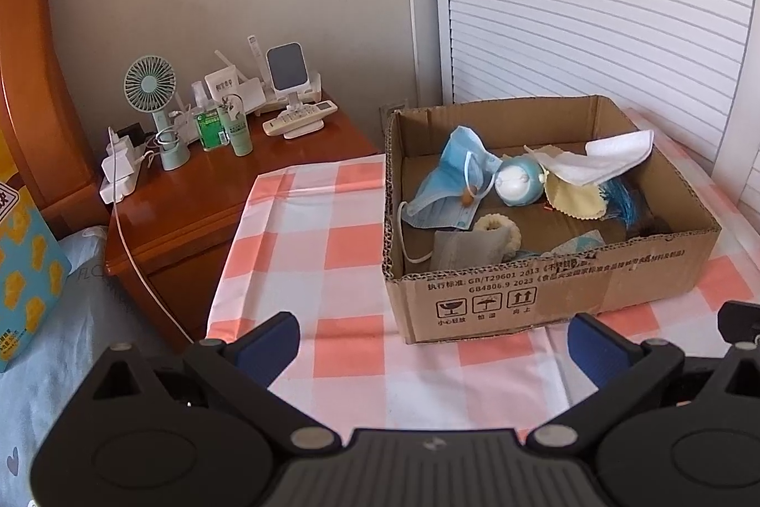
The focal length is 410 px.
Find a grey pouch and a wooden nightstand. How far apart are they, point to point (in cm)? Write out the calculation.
Grey pouch: at (455, 249), depth ≈ 32.2 cm
Wooden nightstand: at (181, 217), depth ≈ 52.7 cm
Difference across the image ≈ 38.8 cm
Depth difference = 52.7 - 32.2 = 20.5 cm
Total distance = √(difference across the image² + depth difference²) = √(38.8² + 20.5²) = 43.9 cm
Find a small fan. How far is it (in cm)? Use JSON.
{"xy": [150, 82], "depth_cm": 55.8}
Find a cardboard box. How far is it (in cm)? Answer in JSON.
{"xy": [508, 297], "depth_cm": 26.8}
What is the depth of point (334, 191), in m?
0.45
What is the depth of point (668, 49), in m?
0.47
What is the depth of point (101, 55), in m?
0.60
